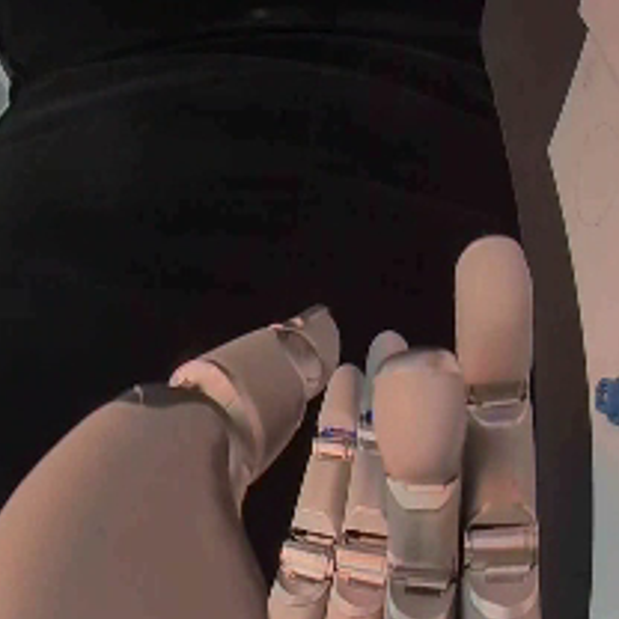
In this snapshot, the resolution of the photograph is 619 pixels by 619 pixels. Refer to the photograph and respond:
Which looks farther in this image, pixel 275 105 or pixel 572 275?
pixel 275 105

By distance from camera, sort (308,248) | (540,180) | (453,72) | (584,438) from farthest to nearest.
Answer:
1. (453,72)
2. (308,248)
3. (540,180)
4. (584,438)

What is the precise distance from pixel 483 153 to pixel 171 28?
0.953m

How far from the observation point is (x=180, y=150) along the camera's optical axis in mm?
979

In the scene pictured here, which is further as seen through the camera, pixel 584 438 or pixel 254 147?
pixel 254 147

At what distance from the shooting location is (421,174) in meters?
0.901

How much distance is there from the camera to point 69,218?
920mm

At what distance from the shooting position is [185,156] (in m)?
0.967

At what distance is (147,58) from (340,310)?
97.9 centimetres

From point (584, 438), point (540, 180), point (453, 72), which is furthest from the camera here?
point (453, 72)

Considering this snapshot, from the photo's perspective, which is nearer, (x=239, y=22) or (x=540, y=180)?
(x=540, y=180)

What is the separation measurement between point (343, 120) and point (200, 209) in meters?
0.384

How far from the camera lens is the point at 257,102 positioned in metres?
1.037

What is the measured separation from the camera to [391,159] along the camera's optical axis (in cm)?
92.2

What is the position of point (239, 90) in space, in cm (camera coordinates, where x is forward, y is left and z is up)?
(106.7, 16.7, 47.9)

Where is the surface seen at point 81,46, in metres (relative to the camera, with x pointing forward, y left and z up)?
(1.219, 0.723, 0.790)

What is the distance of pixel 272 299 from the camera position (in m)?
0.769

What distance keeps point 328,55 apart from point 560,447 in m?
1.067

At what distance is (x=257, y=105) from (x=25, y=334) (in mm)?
719

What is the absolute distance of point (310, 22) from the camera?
45.99 inches

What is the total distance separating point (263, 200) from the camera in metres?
0.880

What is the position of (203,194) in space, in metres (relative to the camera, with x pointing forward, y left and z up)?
(0.902, 0.227, 0.213)

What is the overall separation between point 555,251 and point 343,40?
100.0cm
